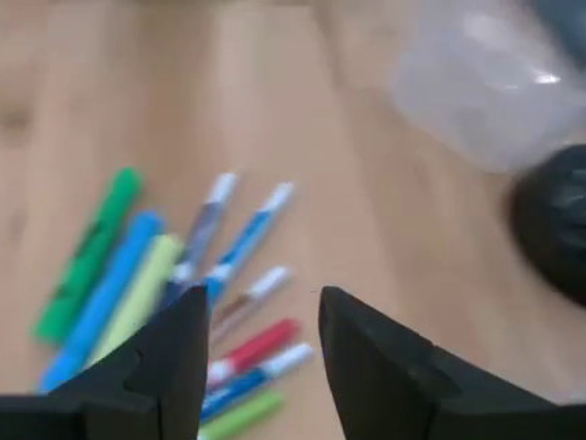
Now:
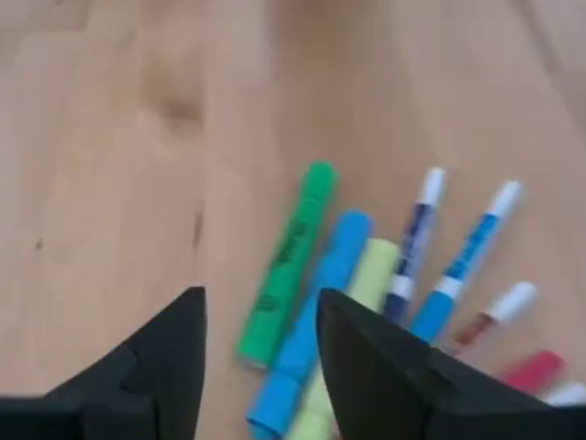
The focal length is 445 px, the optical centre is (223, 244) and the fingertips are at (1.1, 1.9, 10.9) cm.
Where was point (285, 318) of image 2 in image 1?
[77, 303]
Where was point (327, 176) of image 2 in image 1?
[131, 181]
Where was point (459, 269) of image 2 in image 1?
[231, 258]
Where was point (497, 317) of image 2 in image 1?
[254, 295]
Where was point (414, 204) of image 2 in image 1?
[202, 204]
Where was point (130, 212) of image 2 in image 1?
out of view
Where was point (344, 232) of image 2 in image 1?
[136, 230]
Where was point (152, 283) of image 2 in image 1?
out of view
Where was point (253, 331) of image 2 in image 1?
[49, 315]
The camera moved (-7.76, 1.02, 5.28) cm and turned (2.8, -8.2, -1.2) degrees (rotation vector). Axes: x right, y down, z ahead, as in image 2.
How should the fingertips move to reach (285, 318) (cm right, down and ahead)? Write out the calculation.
In image 1: (77, 303)
Lens distortion: small
Without the rotation = (77, 303) rotated by (-2.8, 8.2, 1.2) degrees = (143, 320)
Shift in x = 143 − 285 = -142 px
Pixels from centre = 143 − 223 = -80 px
Depth = (focal length × move right − pixels from centre × move ahead) ÷ shift = (445 × (-7.76) − (-80) × 5.28) ÷ (-142) = (-3453.2 − (-422.4)) ÷ (-142) = -3030.8 ÷ (-142) = 21.3 cm
Right of the camera = (x − centre x) × depth ÷ focal length = (285 − 223) × 21.3 ÷ 445 = 3.0 cm
Down from the camera = (y − centre y) × depth ÷ focal length = (318 − 244) × 21.3 ÷ 445 = 3.5 cm
Offset = (right, down, depth) − fingertips = (3.0, 3.5, 21.3) − (1.1, 1.9, 10.9) = (1.9, 1.6, 10.4) cm
Is that point where the fingertips would close? no
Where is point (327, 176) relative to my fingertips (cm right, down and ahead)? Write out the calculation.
In image 1: (131, 181)
Lens distortion: small
Without the rotation = (131, 181) rotated by (-2.8, 8.2, 1.2) degrees = (197, 203)
Shift in x = 197 − 327 = -130 px
Pixels from centre = 197 − 223 = -26 px
Depth = (focal length × move right − pixels from centre × move ahead) ÷ shift = (445 × (-7.76) − (-26) × 5.28) ÷ (-130) = (-3453.2 − (-137.28)) ÷ (-130) = -3315.92 ÷ (-130) = 25.5 cm
Right of the camera = (x − centre x) × depth ÷ focal length = (327 − 223) × 25.5 ÷ 445 = 6.0 cm
Down from the camera = (y − centre y) × depth ÷ focal length = (176 − 244) × 25.5 ÷ 445 = -3.9 cm
Offset = (right, down, depth) − fingertips = (6.0, -3.9, 25.5) − (1.1, 1.9, 10.9) = (4.9, -5.8, 14.6) cm
Is that point where the fingertips would close? no
